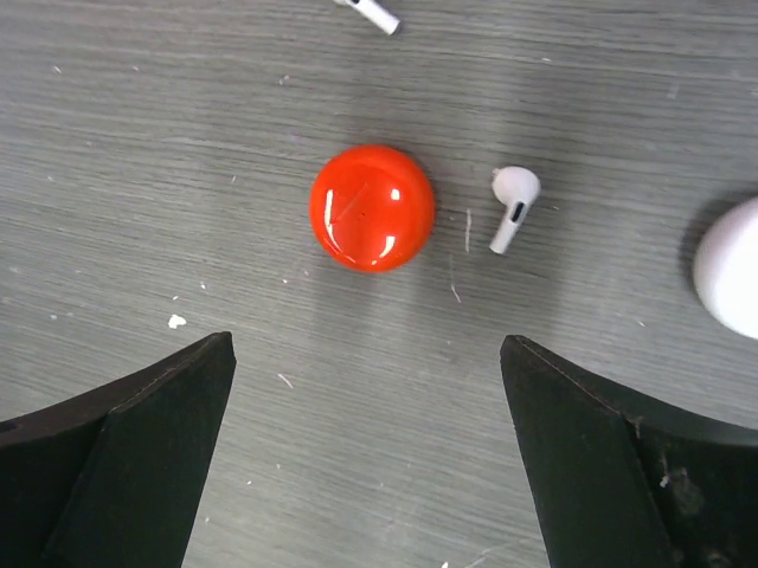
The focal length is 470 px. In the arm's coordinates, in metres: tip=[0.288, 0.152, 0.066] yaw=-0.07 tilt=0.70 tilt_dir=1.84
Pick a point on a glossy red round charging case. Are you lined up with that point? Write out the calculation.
Glossy red round charging case: pixel (373, 210)
Spot straight below the gripper: (402, 303)
Offset right in the picture ≈ -0.006 m
Offset up in the picture ≈ 0.042 m
Picture right, in the arm's axes = (cos(yaw), sin(yaw)) = (cos(-0.07), sin(-0.07)) = (0.998, -0.070)
Picture up, in the arm's axes = (-sin(yaw), cos(yaw)) = (0.070, 0.998)
Move = offset right · picture right + offset up · picture up = -0.006 · (0.998, -0.070) + 0.042 · (0.070, 0.998) = (-0.003, 0.042) m
Target = tip + move = (0.288, 0.152) + (-0.003, 0.042) = (0.285, 0.194) m
Distance to move = √((-0.003)² + 0.042²) = 0.042 m
Lined up (within 0.02 m)? 0.042 ≥ 0.02, so no
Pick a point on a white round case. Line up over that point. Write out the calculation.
White round case: pixel (728, 266)
Spot straight below the gripper: (402, 303)
Offset right in the picture ≈ 0.113 m
Offset up in the picture ≈ 0.025 m
Picture right, in the arm's axes = (cos(yaw), sin(yaw)) = (cos(-0.07), sin(-0.07)) = (0.998, -0.070)
Picture up, in the arm's axes = (-sin(yaw), cos(yaw)) = (0.070, 0.998)
Move = offset right · picture right + offset up · picture up = 0.113 · (0.998, -0.070) + 0.025 · (0.070, 0.998) = (0.115, 0.017) m
Target = tip + move = (0.288, 0.152) + (0.115, 0.017) = (0.403, 0.169) m
Distance to move = √(0.115² + 0.017²) = 0.116 m
Lined up to begin with (within 0.02 m)? 0.116 ≥ 0.02, so no
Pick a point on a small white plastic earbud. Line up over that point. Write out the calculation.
Small white plastic earbud: pixel (512, 201)
Spot straight below the gripper: (402, 303)
Offset right in the picture ≈ 0.043 m
Offset up in the picture ≈ 0.045 m
Picture right, in the arm's axes = (cos(yaw), sin(yaw)) = (cos(-0.07), sin(-0.07)) = (0.998, -0.070)
Picture up, in the arm's axes = (-sin(yaw), cos(yaw)) = (0.070, 0.998)
Move = offset right · picture right + offset up · picture up = 0.043 · (0.998, -0.070) + 0.045 · (0.070, 0.998) = (0.046, 0.042) m
Target = tip + move = (0.288, 0.152) + (0.046, 0.042) = (0.334, 0.194) m
Distance to move = √(0.046² + 0.042²) = 0.062 m
Lined up to begin with (within 0.02 m)? 0.062 ≥ 0.02, so no
